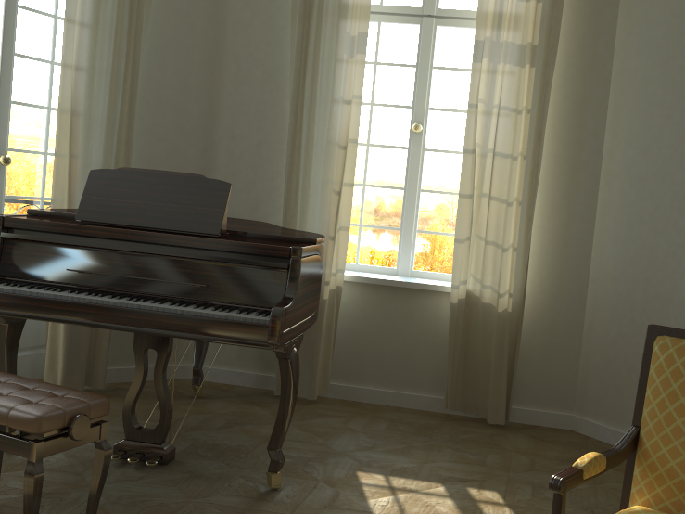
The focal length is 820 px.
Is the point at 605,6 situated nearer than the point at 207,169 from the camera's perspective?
Yes

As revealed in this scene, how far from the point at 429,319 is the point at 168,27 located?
2628mm

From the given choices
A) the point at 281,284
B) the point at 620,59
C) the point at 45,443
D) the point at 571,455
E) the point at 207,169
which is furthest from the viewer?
the point at 207,169

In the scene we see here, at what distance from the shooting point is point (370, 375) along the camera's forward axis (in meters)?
5.65

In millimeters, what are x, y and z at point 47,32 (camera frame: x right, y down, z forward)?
(-1860, -1416, 5258)

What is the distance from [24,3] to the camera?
5090mm

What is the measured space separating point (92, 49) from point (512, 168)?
2.70 meters

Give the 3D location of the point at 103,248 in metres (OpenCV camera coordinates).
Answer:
(-1.11, -0.04, 3.86)

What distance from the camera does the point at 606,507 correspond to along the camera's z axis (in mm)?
4010

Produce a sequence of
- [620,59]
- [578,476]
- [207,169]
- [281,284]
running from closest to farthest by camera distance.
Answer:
[578,476]
[281,284]
[620,59]
[207,169]

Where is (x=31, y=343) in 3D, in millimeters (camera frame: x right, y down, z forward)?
(-2010, 561, 5437)

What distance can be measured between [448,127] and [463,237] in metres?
0.92

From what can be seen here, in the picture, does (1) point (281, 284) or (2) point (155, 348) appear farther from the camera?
(2) point (155, 348)

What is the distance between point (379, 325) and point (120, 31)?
2531mm

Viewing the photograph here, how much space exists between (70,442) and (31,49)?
3044 mm

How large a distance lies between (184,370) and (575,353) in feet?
8.84

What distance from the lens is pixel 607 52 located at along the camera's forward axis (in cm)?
522

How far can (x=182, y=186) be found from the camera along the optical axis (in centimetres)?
393

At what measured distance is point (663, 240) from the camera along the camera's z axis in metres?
4.87

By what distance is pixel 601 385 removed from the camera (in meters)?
5.22

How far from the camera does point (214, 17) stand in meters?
5.70

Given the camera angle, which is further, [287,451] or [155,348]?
[287,451]

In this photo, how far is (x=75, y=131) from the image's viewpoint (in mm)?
5023
